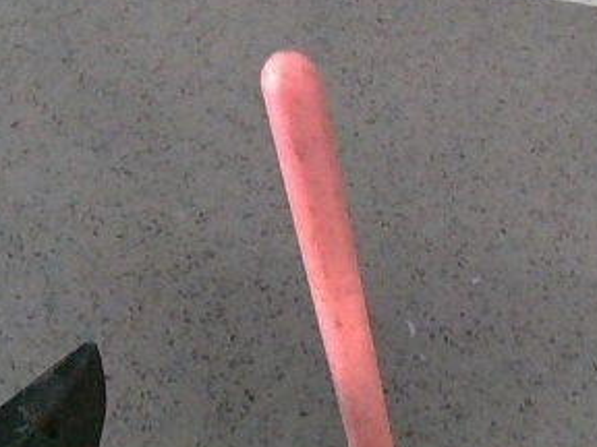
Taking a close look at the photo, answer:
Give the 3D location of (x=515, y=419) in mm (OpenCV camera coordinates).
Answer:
(74, 67, 281)

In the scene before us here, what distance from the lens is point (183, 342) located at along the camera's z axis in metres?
0.305

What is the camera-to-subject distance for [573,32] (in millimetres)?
387

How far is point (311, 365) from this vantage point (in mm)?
297

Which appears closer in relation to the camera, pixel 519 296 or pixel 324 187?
pixel 324 187

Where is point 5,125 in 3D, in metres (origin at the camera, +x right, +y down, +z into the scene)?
(-0.129, -0.044, 0.372)

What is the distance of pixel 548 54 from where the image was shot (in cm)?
37.9

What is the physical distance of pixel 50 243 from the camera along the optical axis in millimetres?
334

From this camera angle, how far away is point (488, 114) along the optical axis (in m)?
0.360

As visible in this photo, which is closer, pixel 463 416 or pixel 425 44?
pixel 463 416

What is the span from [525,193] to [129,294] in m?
0.162

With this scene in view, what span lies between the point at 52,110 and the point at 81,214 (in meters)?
0.062

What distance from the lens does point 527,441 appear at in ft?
0.908

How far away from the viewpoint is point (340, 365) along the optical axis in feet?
0.371

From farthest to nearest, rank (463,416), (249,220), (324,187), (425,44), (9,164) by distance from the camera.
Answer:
(425,44)
(9,164)
(249,220)
(463,416)
(324,187)

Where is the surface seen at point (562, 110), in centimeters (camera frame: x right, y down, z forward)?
(11.8, -5.0, 35.9)

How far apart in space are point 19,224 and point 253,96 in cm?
11.3

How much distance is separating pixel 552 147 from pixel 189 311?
0.546ft

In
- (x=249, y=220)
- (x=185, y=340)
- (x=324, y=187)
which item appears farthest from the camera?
(x=249, y=220)

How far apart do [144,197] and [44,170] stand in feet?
0.153

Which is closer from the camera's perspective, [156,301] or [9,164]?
[156,301]

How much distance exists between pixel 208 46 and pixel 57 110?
0.075 meters

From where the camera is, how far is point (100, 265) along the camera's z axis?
326mm
